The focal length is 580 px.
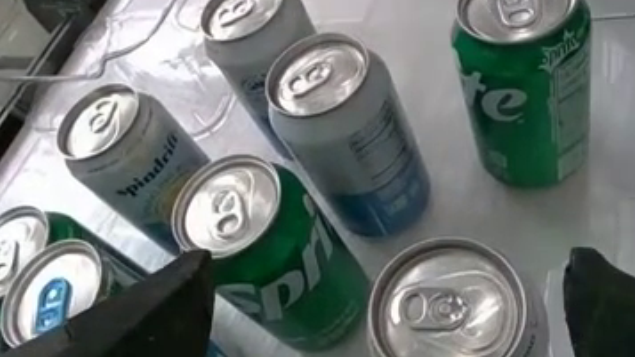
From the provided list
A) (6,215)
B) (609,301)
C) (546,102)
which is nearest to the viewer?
(609,301)

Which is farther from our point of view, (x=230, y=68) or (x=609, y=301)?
(x=230, y=68)

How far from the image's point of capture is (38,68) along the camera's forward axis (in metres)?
0.586

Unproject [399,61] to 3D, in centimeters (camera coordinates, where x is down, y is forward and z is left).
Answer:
(-9.1, 44.8, -6.4)

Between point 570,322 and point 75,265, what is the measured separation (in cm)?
22.4

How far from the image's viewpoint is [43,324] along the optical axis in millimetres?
249

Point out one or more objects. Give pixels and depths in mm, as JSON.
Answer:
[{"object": "silver-topped can", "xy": [450, 320], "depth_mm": 198}]

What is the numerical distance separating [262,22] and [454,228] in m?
0.168

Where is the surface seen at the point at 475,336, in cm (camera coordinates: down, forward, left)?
(5.3, 19.2, -5.4)

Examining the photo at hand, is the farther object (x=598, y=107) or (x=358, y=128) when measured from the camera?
(x=598, y=107)

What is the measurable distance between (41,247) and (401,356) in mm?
194

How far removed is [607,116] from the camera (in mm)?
357

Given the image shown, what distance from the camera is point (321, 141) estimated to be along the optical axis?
0.917 ft

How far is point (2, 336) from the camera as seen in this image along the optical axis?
0.839 feet

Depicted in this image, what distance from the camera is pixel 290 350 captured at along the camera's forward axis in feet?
1.140

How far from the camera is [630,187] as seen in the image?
32.7cm

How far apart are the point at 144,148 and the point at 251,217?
10.4 cm

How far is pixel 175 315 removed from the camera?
87mm
